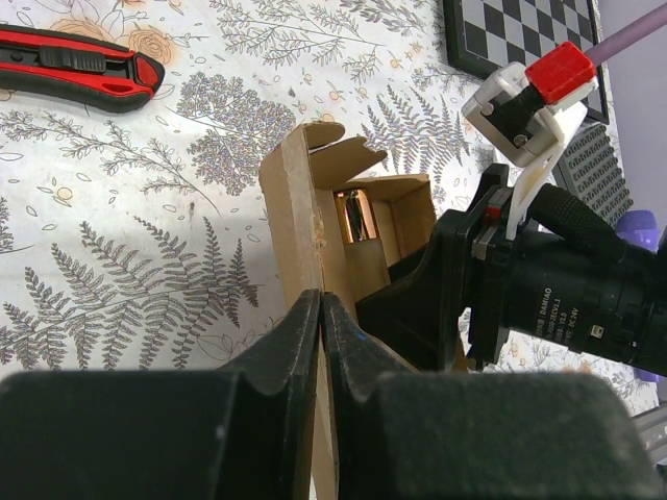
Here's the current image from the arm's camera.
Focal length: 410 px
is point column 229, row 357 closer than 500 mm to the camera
Yep

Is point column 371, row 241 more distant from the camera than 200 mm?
Yep

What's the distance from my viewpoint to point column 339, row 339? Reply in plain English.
About 96 mm.

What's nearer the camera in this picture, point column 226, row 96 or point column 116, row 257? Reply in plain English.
Point column 116, row 257 sits closer.

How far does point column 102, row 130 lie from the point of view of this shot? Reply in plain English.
249 mm, roughly.

